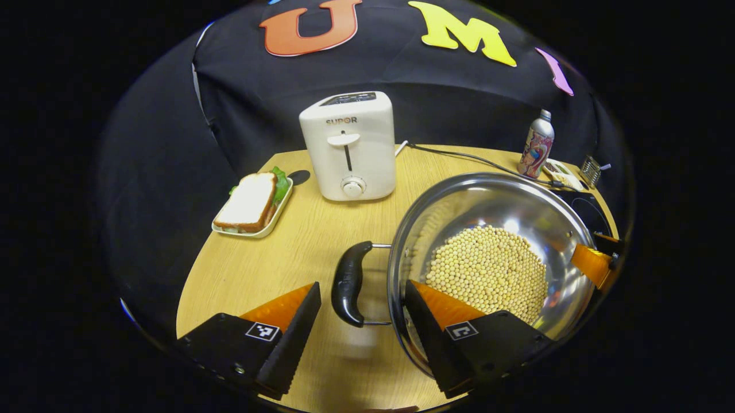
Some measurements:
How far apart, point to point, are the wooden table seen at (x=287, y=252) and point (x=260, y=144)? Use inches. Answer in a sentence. Between the wooden table seen at (x=287, y=252) and point (x=260, y=144), the distance is 18.3in.
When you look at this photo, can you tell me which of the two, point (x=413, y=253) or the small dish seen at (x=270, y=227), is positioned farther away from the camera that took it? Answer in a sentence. Of the pair point (x=413, y=253) and the small dish seen at (x=270, y=227), the one farther out is the small dish seen at (x=270, y=227).
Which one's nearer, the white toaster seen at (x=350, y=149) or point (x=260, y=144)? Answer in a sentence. Of point (x=260, y=144) and the white toaster seen at (x=350, y=149), the one nearer the lens is the white toaster seen at (x=350, y=149).
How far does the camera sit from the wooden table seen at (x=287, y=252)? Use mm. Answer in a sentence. Along the camera's viewing axis, the wooden table seen at (x=287, y=252) is 217mm out.
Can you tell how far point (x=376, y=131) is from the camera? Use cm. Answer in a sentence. The distance between the lens and point (x=376, y=131) is 19.7cm.
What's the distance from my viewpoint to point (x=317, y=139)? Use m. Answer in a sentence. The range from the camera to point (x=317, y=139) is 0.202m.
